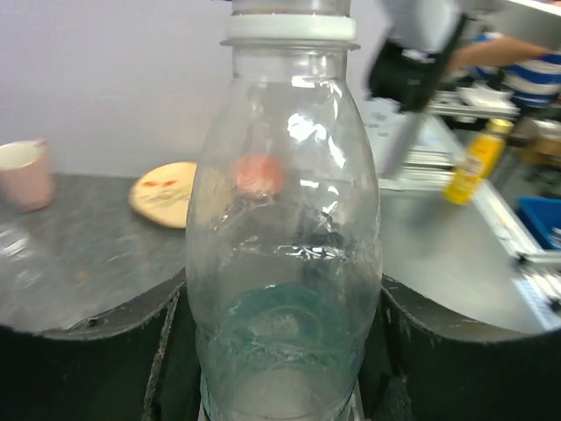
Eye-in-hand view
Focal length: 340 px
Query: Which of the two, the surface at <29, 242> or the surface at <339, 74>, is further from the camera?
Result: The surface at <29, 242>
Query: Need to know the nearer one: the surface at <251, 258> or the surface at <152, 174>.
Result: The surface at <251, 258>
Query: Estimate the distance from the camera to the surface at <159, 53>. Give it in cm.
Result: About 65.1 centimeters
Query: The surface at <222, 74> — depth? Give it in cm.
Result: About 69.2 centimeters
Query: What's the depth to the surface at <91, 246>? Give it in cm.
Result: About 62.6 centimeters
